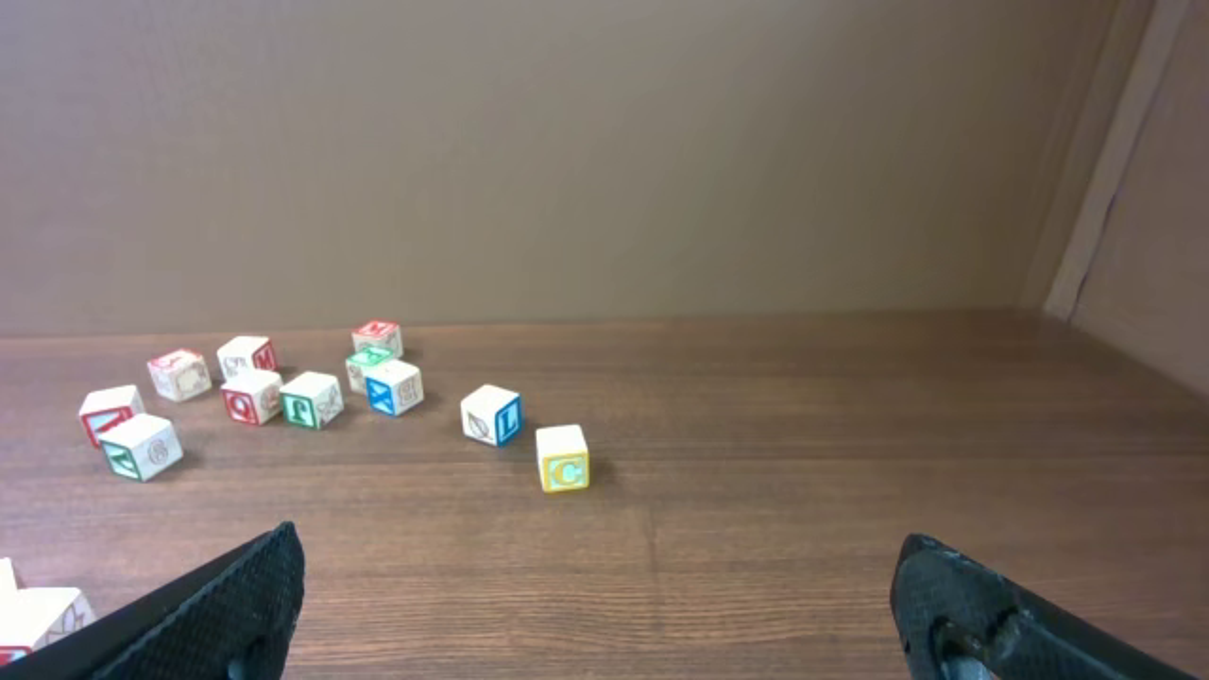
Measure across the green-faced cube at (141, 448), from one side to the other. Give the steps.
Real span ≈ 3.9 cm
Edge pixels: (127, 422), (155, 473)
Span in the image = √((155 - 127)² + (473 - 422)²) = 58 px
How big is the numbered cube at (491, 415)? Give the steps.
Real span ≈ 4.3 cm
Edge pixels: (461, 415), (522, 415)
Span in the image = 522 - 461 = 61 px
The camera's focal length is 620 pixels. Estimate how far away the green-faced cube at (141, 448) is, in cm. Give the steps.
Distance = focal length × real span / span in the image = 620 × 3.9 / 58 = 41.7 cm
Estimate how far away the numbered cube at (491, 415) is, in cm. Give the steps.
Distance = focal length × real span / span in the image = 620 × 4.3 / 61 = 43.7 cm
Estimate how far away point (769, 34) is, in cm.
53.5
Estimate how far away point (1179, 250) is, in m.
0.537
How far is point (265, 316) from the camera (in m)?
0.609
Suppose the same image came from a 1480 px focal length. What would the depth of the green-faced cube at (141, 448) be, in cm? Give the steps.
Distance = focal length × real span / span in the image = 1480 × 3.9 / 58 = 99.5 cm
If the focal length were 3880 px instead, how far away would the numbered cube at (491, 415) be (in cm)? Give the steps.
Distance = focal length × real span / span in the image = 3880 × 4.3 / 61 = 273.5 cm
